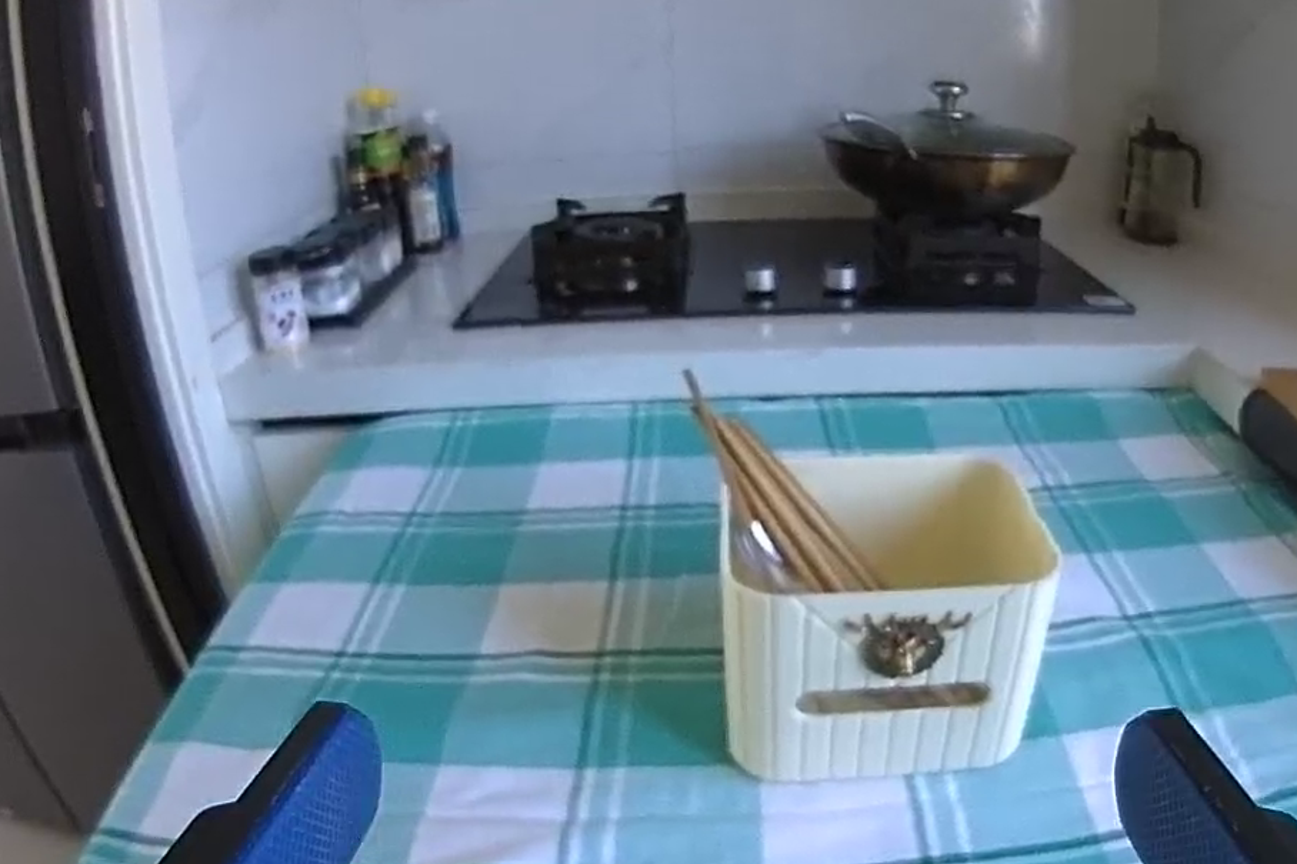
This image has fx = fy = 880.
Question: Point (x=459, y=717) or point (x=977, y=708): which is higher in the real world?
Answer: Point (x=977, y=708)

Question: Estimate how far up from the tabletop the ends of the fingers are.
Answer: 26.8 cm

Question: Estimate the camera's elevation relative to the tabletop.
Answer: 36.1 cm

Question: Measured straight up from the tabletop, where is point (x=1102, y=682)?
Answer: 0.0 cm

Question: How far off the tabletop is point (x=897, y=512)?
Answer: 9.0 cm

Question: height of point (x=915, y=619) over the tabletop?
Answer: 11.0 cm

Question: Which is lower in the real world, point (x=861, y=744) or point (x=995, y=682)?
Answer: Point (x=861, y=744)

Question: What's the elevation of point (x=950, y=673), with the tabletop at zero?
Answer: 7.3 cm

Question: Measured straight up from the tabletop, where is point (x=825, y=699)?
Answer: 5.8 cm

